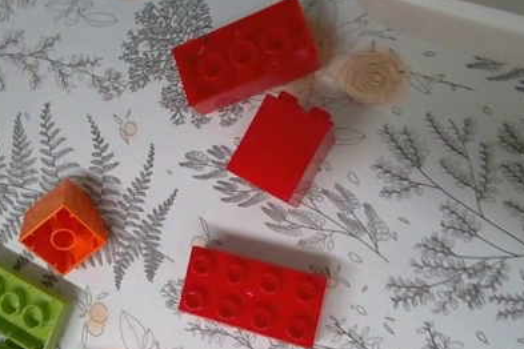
[request] How much distance separates the camera from the long red lego at [264, 51] in cm?
[reply] 24.0
[request] Camera distance of the orange lego at [62, 231] in cm?
[reply] 26.8
[request] To pick up the long red lego at [264, 51], how wide is it across in cm?
[reply] 3.5
[request] What gripper opening do I need for the orange lego at [62, 231] in cm?
[reply] 3.9
[request] What length does the long red lego at [264, 51] have in cm?
[reply] 6.3
